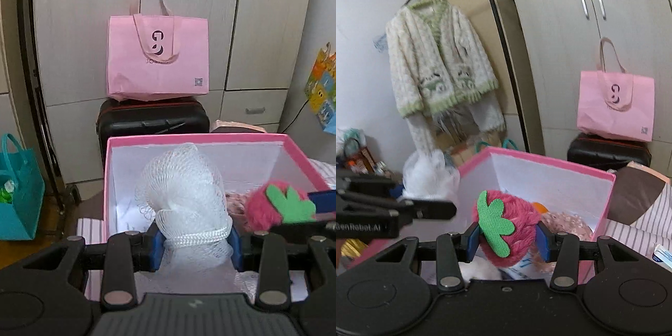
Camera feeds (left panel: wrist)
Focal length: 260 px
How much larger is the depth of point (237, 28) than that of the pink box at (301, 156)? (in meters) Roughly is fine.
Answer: Looks like 0.61 m.
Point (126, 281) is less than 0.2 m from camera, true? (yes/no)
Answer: yes
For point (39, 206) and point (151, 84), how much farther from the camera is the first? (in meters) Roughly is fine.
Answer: 0.14 m more distance.
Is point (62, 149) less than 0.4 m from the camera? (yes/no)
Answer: no
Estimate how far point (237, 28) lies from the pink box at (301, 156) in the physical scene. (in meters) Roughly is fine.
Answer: Roughly 0.81 m in a straight line.
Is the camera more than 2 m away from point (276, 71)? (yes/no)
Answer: no
